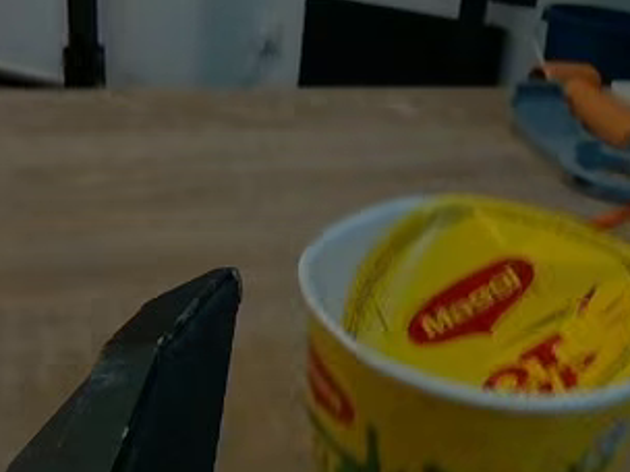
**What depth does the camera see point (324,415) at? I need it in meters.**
Roughly 0.191 m from the viewpoint.

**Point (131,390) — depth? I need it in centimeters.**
That's 8.1 cm.

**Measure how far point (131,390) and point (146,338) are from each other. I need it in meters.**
Somewhere around 0.008 m.

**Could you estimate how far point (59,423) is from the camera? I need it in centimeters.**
About 7.9 cm.

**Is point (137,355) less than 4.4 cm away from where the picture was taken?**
no

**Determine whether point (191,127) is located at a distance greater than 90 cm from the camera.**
no

